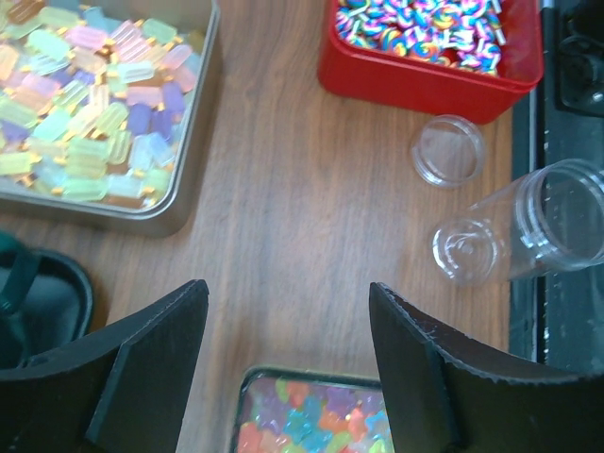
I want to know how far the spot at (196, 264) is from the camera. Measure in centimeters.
27.9 centimeters
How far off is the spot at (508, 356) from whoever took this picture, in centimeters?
7.9 centimeters
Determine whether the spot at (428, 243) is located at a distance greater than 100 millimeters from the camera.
yes
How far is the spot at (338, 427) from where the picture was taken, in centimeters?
25.0 centimeters
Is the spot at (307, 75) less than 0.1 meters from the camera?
no
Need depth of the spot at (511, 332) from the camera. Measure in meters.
0.306 meters
